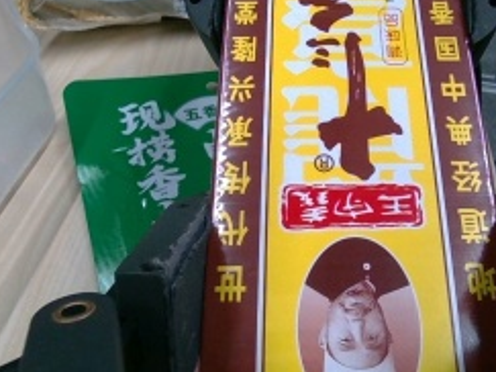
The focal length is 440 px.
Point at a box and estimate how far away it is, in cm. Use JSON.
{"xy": [348, 205], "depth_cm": 8.1}
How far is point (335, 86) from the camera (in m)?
0.089
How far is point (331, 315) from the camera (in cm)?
7.3
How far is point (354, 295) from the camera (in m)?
0.075
